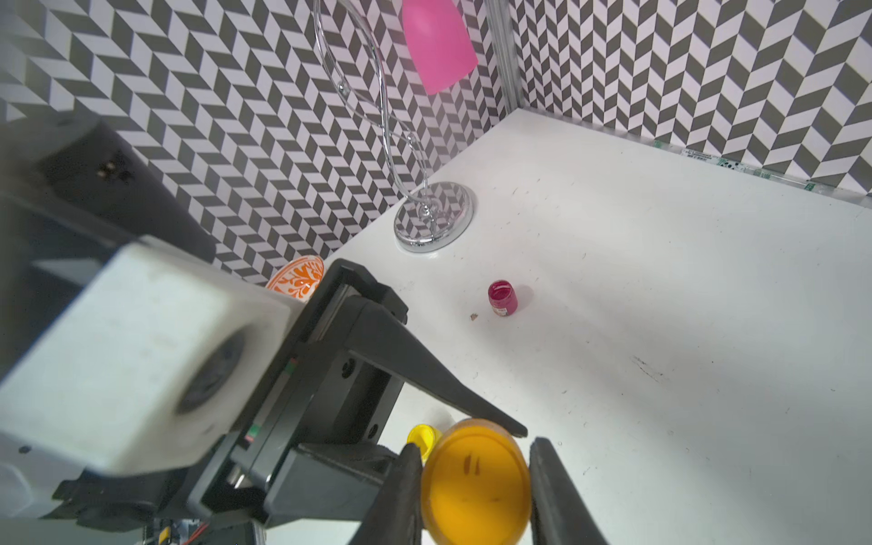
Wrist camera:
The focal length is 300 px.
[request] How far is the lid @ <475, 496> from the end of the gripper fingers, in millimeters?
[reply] 9mm
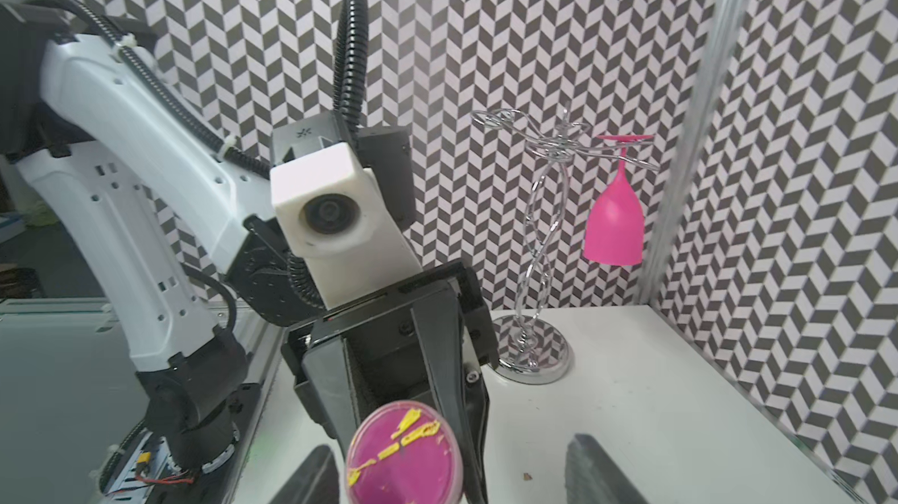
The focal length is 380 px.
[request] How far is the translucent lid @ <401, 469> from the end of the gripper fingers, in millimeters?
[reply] 22mm
